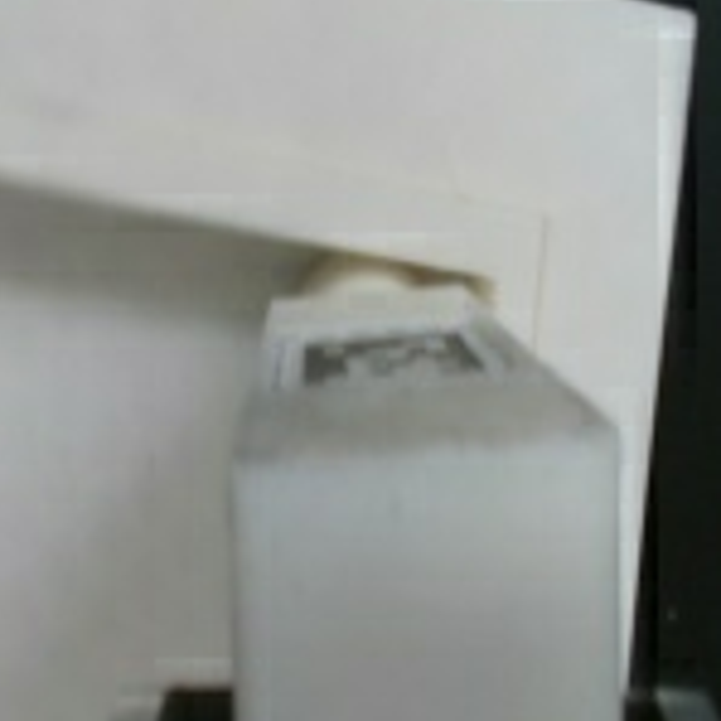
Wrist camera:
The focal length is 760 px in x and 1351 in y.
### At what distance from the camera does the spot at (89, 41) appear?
Estimated at 0.115 metres.

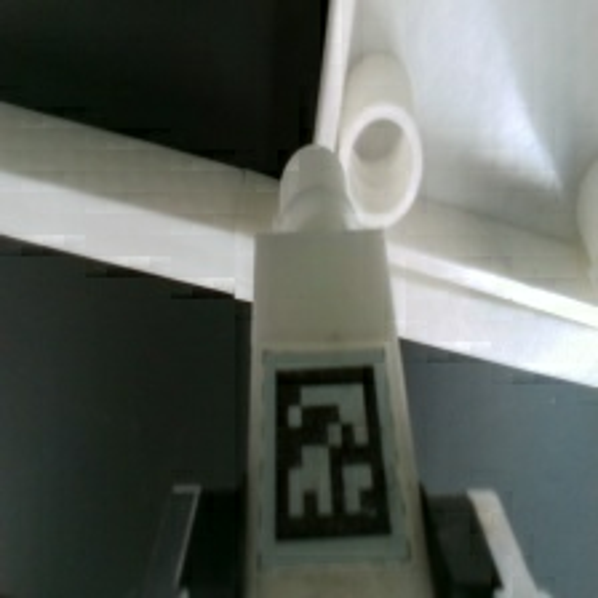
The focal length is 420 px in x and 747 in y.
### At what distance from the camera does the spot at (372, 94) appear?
Estimated at 0.167 metres.

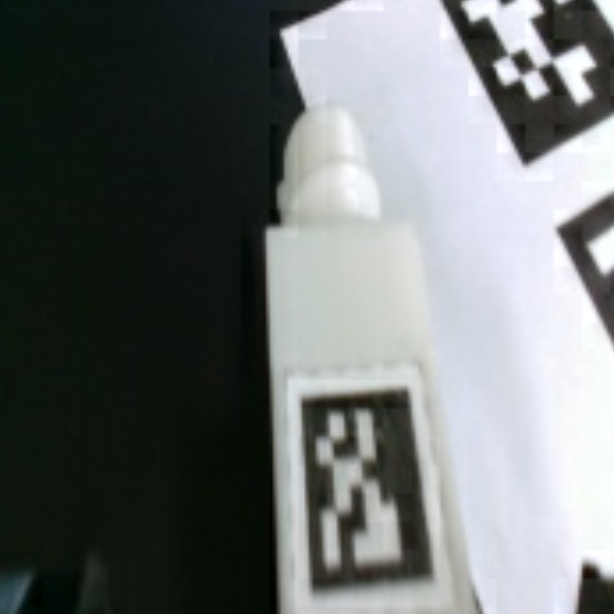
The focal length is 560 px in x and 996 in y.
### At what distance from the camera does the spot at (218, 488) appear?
Estimated at 0.125 metres.

